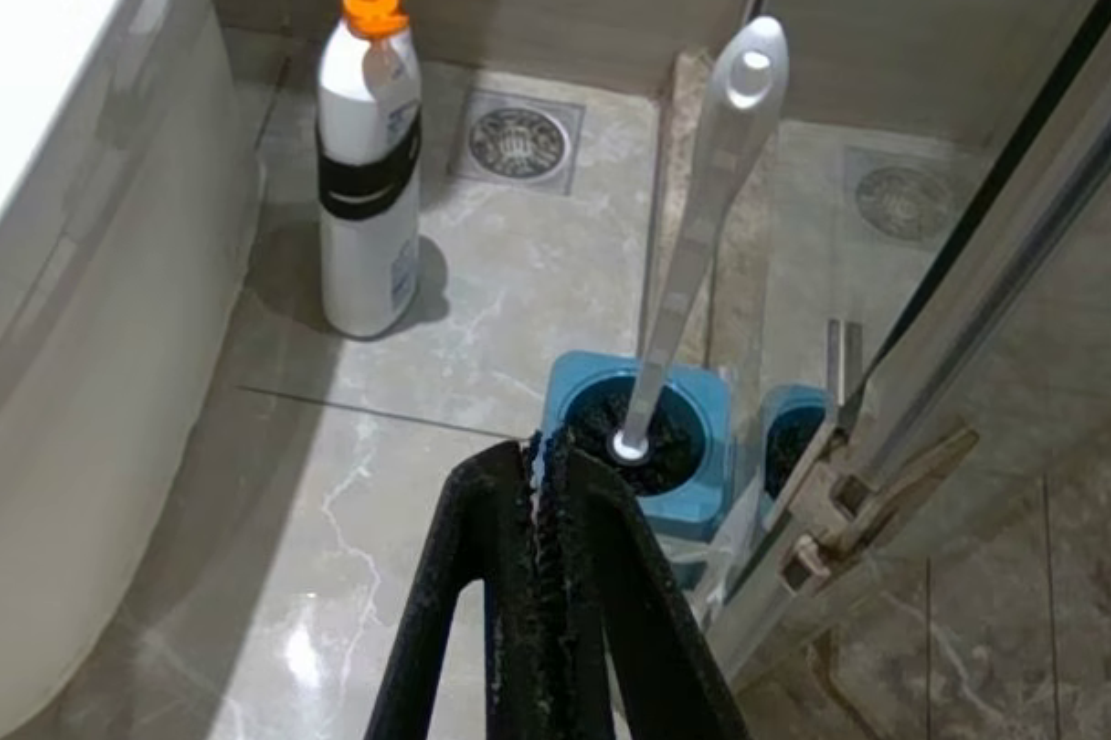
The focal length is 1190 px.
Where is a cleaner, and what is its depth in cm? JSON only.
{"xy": [373, 57], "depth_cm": 64.5}
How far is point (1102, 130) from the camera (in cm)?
29.3
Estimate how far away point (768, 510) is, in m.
0.553
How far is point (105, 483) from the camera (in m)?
0.709
